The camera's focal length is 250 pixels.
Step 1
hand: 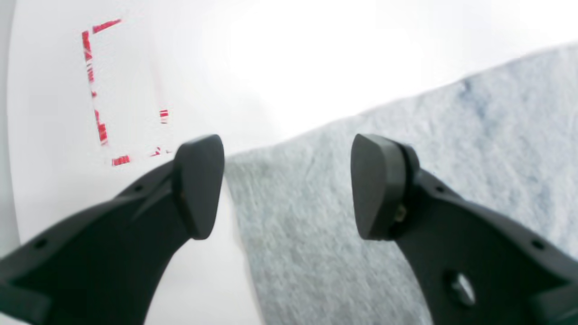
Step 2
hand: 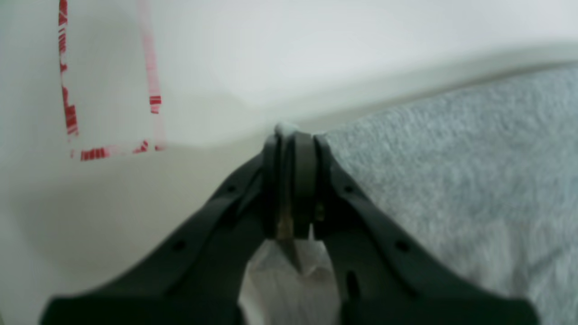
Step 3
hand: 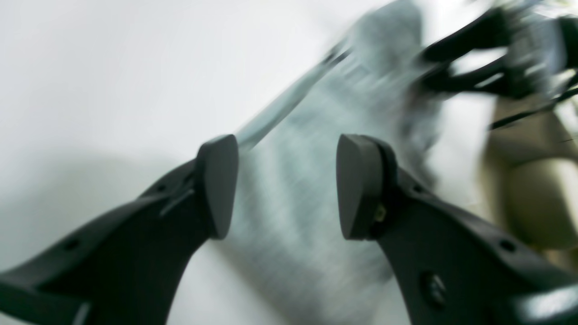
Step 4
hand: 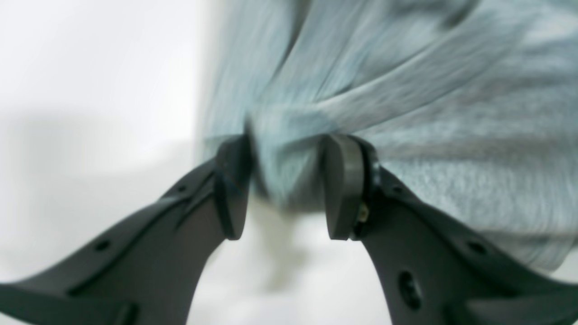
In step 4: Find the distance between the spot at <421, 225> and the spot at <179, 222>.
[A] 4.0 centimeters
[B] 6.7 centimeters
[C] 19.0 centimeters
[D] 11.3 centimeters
[B]

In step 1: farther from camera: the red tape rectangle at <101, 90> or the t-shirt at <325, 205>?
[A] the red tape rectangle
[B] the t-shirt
[A]

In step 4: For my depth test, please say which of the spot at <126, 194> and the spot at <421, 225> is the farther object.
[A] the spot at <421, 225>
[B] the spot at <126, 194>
[B]

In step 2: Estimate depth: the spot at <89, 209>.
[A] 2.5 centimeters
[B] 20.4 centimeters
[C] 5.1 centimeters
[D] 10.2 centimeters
[B]

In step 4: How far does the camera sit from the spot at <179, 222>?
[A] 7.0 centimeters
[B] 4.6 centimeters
[A]

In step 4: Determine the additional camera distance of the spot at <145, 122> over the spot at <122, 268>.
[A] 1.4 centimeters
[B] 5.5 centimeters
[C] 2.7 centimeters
[B]

